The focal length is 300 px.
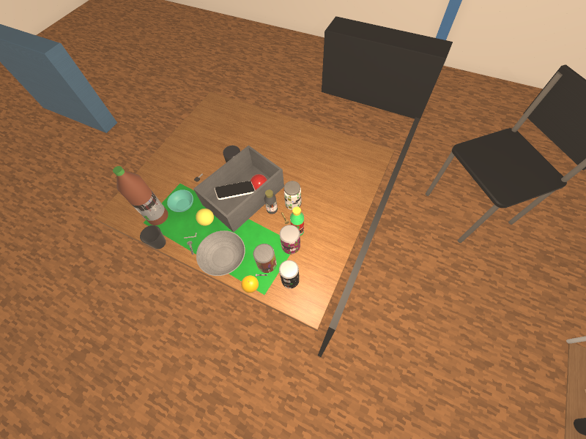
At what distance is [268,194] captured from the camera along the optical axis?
3.770 feet

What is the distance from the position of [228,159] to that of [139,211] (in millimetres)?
404

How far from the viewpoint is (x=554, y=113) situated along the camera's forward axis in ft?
4.880

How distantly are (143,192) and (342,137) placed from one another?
0.910m

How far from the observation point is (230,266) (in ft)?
3.721

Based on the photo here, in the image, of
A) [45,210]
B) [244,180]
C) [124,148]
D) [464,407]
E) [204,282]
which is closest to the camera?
[244,180]

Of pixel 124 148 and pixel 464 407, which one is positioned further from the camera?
pixel 124 148

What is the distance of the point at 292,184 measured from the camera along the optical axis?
1169 mm

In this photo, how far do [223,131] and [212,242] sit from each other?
623 millimetres

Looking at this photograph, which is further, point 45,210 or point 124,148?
point 124,148

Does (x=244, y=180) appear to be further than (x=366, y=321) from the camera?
No

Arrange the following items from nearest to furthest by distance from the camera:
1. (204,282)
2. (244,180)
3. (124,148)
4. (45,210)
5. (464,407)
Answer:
1. (244,180)
2. (464,407)
3. (204,282)
4. (45,210)
5. (124,148)

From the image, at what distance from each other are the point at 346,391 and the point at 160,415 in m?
0.936

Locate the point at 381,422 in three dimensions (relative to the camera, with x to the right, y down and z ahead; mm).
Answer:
(427, 983, 1449)

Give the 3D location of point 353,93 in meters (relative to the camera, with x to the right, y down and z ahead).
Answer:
(0.503, -1.052, 2.493)

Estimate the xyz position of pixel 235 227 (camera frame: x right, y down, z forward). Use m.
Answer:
(-0.231, 0.034, 1.202)

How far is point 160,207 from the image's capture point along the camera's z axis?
119.8cm

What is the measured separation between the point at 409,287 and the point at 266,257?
109.9cm

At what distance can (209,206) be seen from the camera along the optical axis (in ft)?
3.944

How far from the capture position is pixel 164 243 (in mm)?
1187

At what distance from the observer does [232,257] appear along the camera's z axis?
115.5cm

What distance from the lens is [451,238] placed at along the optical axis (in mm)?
1908

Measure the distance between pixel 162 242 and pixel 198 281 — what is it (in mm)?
720
